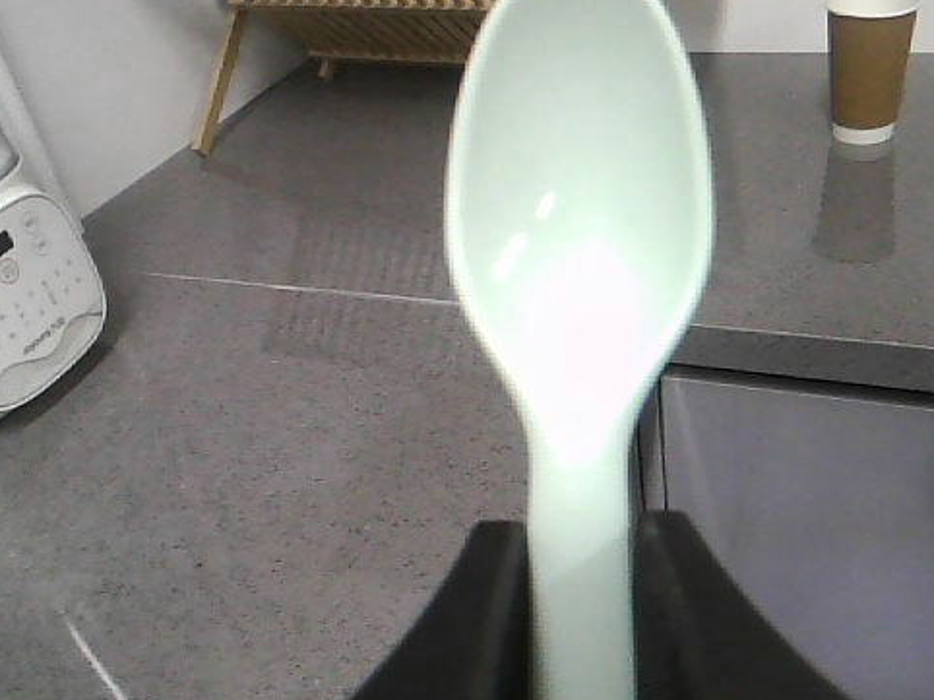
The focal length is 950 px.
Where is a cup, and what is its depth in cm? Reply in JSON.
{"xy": [871, 18], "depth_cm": 86.5}
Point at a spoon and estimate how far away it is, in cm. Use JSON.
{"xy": [578, 169], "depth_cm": 17.7}
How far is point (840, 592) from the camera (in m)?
0.857
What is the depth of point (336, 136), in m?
1.108
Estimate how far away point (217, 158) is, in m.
1.095
